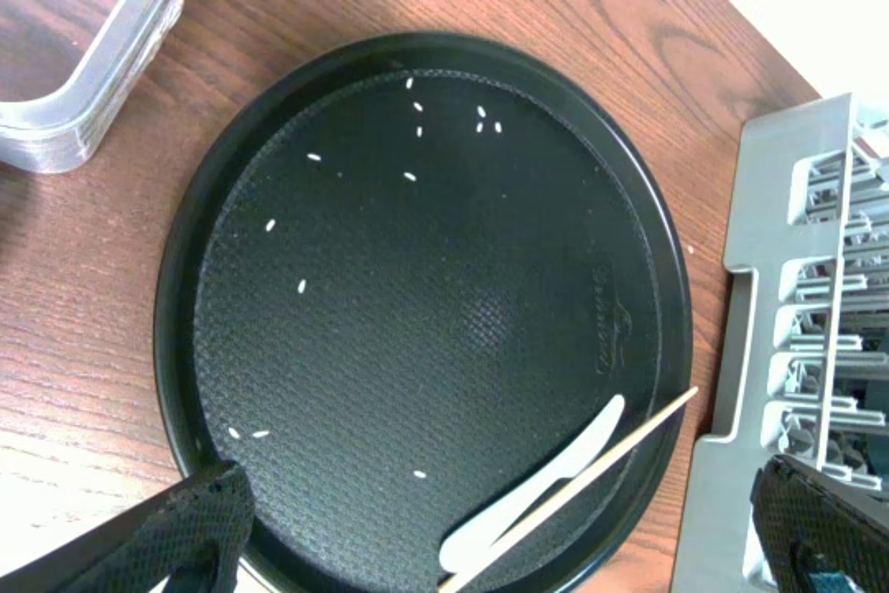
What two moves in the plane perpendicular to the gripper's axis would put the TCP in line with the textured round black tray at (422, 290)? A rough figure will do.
Left: 5 cm, down: 6 cm.
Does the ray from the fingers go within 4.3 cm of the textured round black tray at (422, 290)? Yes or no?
No.
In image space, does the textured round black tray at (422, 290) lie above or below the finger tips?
Above.
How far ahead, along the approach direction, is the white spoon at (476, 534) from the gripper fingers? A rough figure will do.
16 cm.
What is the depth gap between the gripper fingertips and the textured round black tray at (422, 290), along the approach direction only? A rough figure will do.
22 cm.
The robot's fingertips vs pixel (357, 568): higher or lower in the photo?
Higher.
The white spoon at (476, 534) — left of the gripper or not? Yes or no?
Yes.
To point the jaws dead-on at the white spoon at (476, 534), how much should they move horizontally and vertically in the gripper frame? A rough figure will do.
Left: 2 cm, down: 20 cm.
